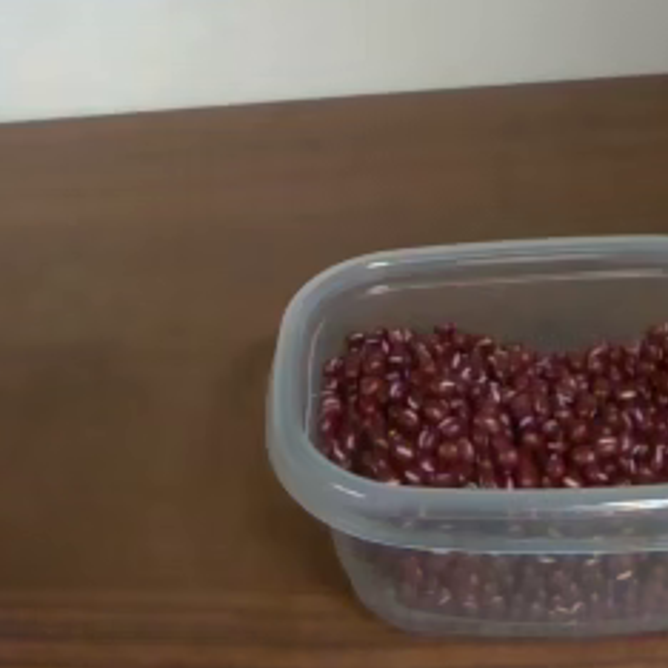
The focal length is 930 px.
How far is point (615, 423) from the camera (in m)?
0.274
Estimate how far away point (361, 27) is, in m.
0.602
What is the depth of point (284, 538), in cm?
30.9
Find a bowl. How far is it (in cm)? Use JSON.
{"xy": [600, 560], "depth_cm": 23.4}
